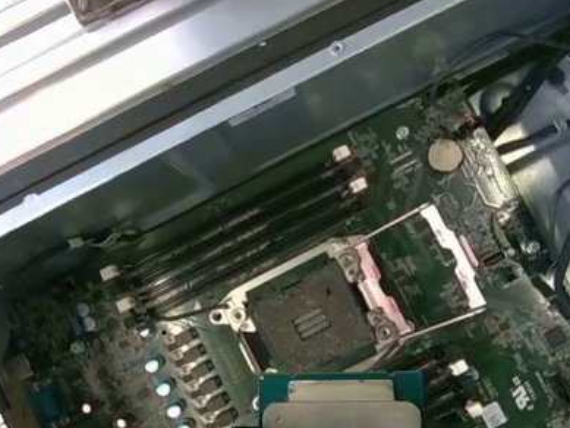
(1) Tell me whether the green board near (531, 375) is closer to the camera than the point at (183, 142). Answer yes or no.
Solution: No
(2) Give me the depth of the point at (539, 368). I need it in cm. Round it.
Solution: 32
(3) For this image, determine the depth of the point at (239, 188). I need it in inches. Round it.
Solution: 14
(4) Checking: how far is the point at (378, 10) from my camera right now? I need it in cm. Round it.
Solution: 20
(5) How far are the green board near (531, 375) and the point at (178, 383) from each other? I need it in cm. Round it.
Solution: 20
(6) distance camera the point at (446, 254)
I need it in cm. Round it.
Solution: 33
